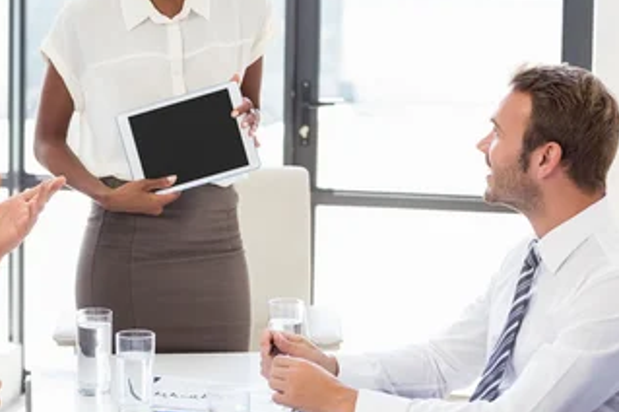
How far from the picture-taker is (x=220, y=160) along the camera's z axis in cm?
300

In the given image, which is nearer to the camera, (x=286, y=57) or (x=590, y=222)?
(x=590, y=222)

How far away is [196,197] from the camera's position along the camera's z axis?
3.08 metres

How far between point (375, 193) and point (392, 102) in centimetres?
34

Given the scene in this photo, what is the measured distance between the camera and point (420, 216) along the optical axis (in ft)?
17.6

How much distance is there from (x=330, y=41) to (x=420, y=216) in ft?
2.39

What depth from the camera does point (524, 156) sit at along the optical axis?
251 centimetres

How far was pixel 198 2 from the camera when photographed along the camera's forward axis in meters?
3.15

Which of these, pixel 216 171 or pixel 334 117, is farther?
pixel 334 117

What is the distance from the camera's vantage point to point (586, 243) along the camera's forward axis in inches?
96.9

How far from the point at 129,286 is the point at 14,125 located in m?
2.50

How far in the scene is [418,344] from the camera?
281 centimetres

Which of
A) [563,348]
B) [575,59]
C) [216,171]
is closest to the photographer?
[563,348]

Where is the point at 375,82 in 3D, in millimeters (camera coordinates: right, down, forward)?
(244, -457, 5323)

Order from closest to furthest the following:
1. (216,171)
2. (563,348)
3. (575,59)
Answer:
(563,348) < (216,171) < (575,59)

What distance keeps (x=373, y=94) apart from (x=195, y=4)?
2233 mm

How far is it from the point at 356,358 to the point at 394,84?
272 cm

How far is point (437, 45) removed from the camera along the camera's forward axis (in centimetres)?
529

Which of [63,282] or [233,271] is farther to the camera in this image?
[63,282]

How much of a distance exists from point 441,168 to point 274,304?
286 centimetres

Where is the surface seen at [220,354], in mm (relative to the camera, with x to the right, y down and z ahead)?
(-183, 304, 2948)

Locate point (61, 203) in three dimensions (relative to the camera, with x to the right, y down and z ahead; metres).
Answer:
(-0.96, -0.01, 5.52)

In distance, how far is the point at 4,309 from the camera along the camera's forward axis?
18.1 feet
